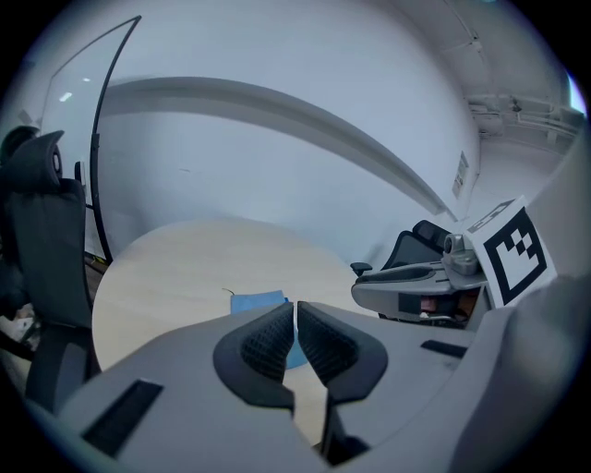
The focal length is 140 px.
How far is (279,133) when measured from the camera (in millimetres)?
724

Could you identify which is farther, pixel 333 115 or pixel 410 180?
pixel 410 180

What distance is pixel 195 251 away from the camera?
0.472 meters

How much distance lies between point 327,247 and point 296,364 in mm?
1003

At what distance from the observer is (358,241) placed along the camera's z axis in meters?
1.260

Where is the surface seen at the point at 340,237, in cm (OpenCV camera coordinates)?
(38.3, 1.7, 118.3)

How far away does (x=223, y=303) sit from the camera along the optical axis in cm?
33.5

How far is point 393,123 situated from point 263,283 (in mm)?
1235

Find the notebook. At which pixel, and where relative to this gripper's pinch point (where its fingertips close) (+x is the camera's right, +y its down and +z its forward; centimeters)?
(257, 302), offset (-11.8, 13.5, 25.3)

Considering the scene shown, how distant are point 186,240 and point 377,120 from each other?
1248 mm

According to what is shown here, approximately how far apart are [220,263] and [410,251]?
138.3 centimetres

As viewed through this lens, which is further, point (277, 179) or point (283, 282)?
point (277, 179)

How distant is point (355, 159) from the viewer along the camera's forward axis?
2.937ft

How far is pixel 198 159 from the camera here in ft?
2.212

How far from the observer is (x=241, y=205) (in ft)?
2.854

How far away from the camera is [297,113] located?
68.4cm

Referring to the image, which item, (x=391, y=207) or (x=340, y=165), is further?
(x=391, y=207)

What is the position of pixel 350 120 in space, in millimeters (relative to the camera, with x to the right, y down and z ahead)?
(311, -665, 637)
